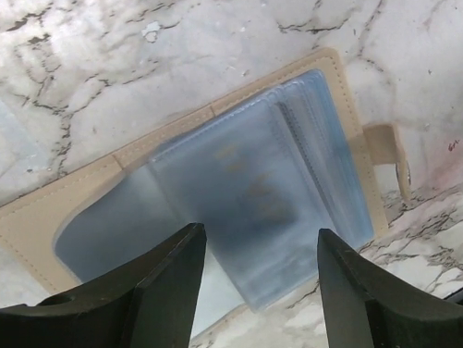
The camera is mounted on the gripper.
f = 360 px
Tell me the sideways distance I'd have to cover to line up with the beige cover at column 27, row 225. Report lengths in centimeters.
9.5 centimeters left to line up with the beige cover at column 27, row 225.

